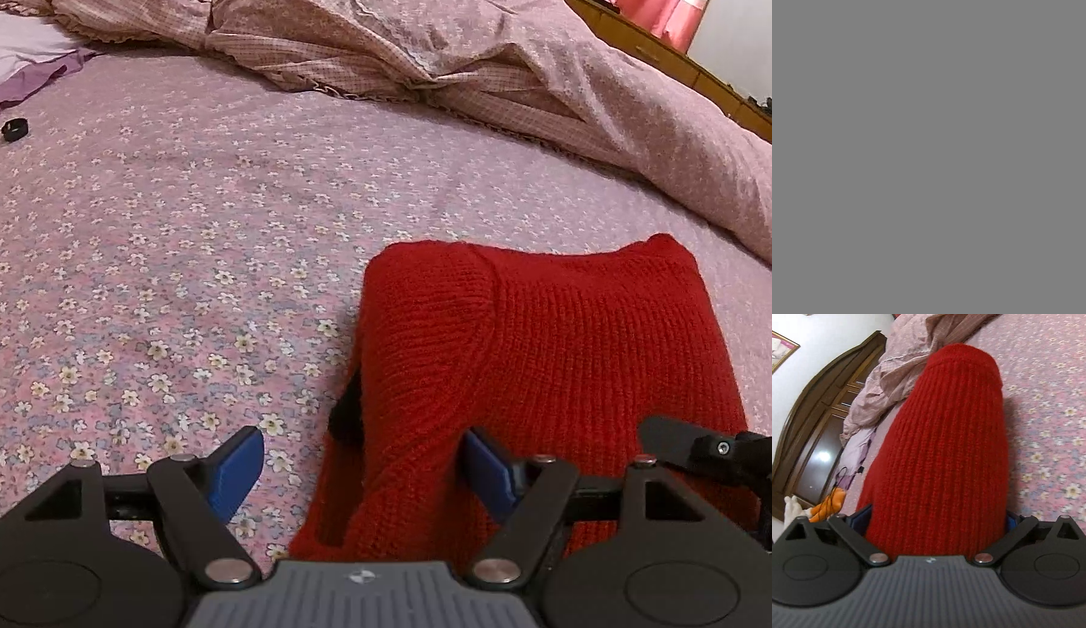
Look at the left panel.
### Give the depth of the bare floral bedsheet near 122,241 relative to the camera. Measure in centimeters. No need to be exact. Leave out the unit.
26

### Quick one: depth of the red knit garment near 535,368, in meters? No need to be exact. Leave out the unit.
0.17

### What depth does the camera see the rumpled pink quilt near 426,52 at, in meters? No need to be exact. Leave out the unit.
0.52

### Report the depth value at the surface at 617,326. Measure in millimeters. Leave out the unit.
188

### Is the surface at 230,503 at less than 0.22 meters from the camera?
yes

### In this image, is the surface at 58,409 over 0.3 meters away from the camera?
no

